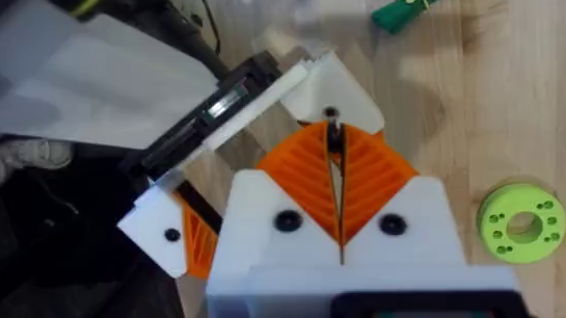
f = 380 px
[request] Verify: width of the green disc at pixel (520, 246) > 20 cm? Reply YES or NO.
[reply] NO
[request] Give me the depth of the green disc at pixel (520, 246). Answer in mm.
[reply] 408
